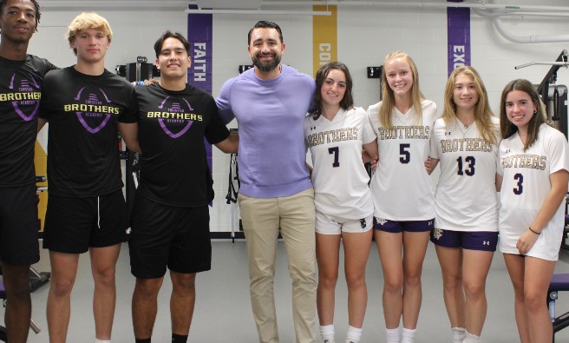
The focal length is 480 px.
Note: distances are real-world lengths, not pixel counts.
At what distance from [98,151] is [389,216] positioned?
1518mm

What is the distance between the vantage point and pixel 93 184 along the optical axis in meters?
2.28

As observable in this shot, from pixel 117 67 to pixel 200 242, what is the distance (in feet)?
14.7

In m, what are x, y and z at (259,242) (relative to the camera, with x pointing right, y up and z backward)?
(-0.13, -0.38, -2.55)

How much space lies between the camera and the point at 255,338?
3083mm

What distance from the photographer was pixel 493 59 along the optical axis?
6.75 m

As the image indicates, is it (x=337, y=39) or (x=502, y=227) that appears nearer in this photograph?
(x=502, y=227)

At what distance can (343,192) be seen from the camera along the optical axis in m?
2.54

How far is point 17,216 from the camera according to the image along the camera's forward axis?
216 centimetres

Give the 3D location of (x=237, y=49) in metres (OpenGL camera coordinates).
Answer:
(-0.63, 1.62, -6.45)

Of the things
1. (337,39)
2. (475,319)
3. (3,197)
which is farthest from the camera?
(337,39)

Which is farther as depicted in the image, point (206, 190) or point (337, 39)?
point (337, 39)

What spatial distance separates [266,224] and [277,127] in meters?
0.51

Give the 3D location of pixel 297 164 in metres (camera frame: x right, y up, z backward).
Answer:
(0.07, 0.04, -2.54)

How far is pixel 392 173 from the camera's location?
8.51 ft

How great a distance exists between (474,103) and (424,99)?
0.27 meters

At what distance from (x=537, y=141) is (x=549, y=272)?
62 cm

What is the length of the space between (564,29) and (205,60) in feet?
16.4

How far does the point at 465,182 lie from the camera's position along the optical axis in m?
2.54

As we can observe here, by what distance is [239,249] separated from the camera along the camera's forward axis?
5.84 meters

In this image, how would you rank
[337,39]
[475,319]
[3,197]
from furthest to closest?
1. [337,39]
2. [475,319]
3. [3,197]

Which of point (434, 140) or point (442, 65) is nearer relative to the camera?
point (434, 140)

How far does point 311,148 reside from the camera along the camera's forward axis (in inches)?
104
